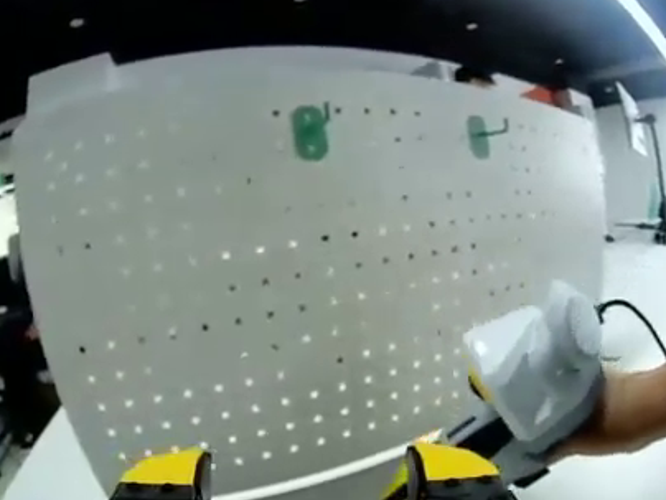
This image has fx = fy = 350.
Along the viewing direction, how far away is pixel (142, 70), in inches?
The camera is 88.3in from pixel (142, 70).

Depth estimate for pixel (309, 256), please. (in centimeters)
I'd say 27.3cm.

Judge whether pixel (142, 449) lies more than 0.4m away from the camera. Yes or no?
no

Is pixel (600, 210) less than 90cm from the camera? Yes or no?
yes

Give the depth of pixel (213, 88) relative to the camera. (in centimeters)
It's 23.8cm away.

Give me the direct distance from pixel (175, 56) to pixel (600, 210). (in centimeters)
I get 293.7cm.

